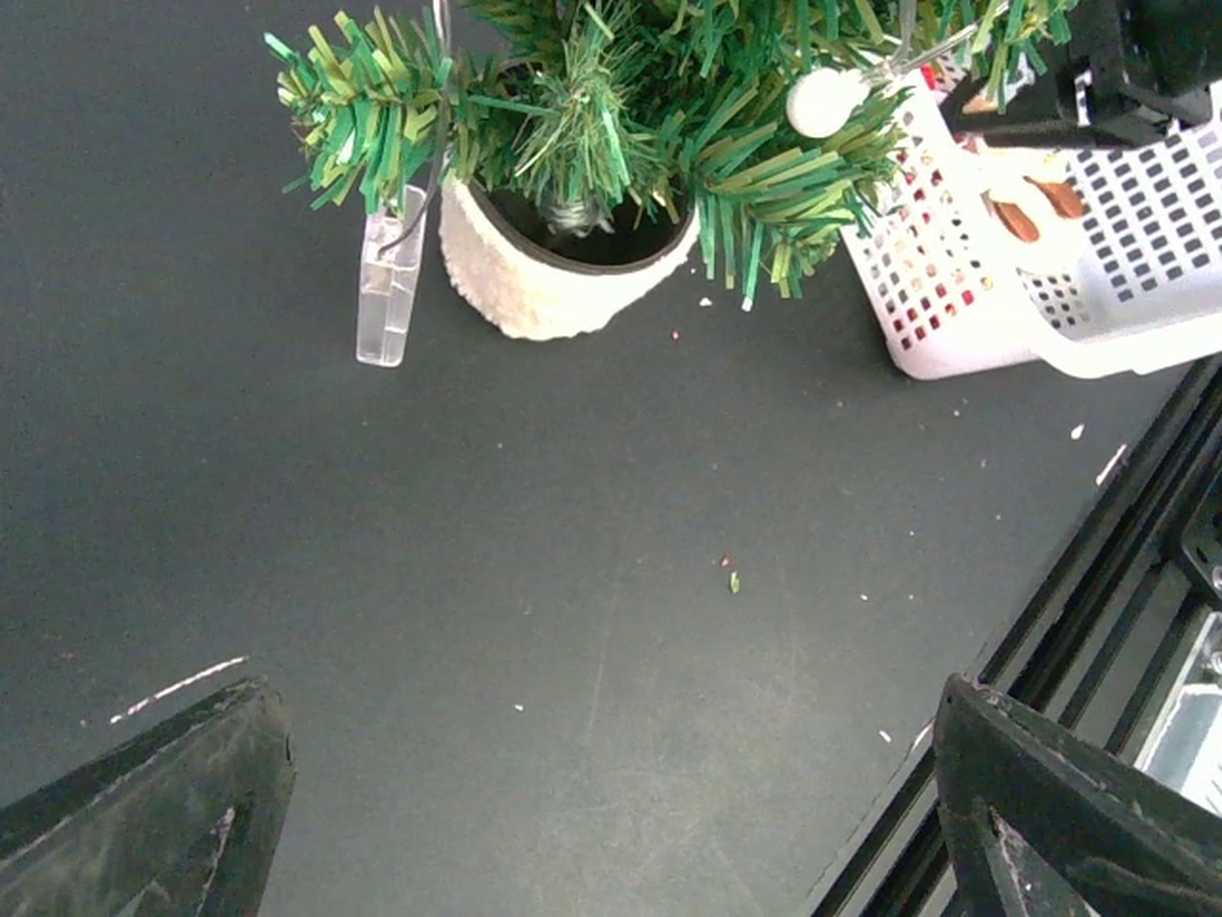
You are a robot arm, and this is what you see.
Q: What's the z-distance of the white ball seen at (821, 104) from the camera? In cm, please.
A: 17.5 cm
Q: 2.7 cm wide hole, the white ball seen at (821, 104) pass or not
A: yes
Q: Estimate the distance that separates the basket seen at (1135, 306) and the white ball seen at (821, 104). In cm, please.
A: 40.3 cm
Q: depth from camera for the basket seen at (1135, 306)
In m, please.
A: 0.465 m
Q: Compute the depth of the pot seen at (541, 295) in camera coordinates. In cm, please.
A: 28.6 cm
